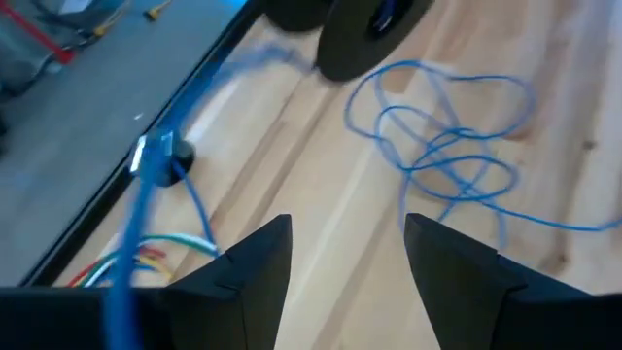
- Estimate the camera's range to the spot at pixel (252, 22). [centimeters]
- 49.0 centimeters
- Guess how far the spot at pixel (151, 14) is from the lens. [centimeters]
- 243.2 centimeters
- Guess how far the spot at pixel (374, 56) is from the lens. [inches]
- 4.7 inches
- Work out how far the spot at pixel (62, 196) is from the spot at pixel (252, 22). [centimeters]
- 175.9 centimeters
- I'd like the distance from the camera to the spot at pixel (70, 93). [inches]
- 86.5 inches
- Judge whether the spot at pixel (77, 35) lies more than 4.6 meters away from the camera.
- Nope
